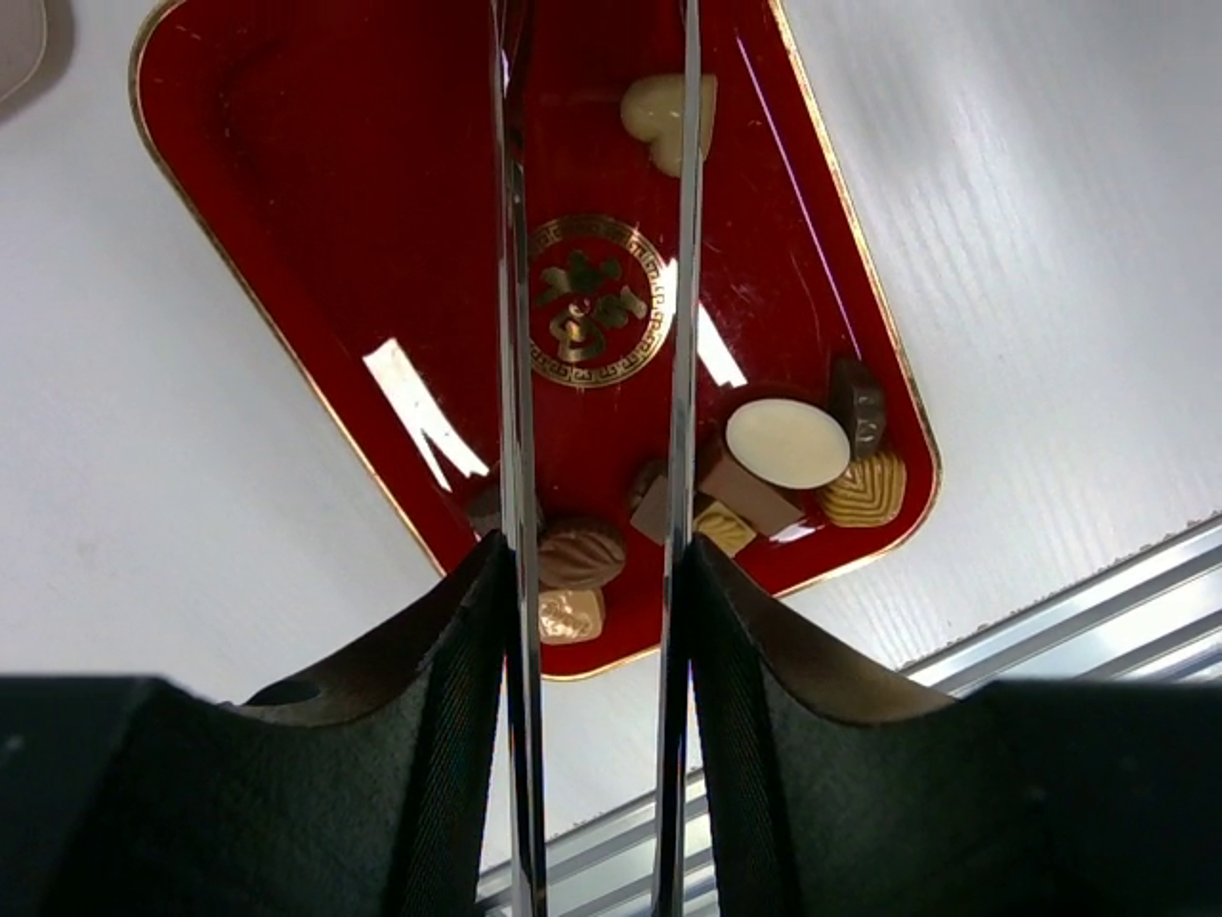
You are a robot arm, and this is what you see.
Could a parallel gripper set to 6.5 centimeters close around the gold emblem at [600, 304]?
Yes
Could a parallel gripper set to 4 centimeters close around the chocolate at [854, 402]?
Yes
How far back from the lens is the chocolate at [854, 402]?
23.5 centimeters
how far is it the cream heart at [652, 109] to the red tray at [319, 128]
9.7 centimeters
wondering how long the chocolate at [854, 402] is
3.2 centimeters
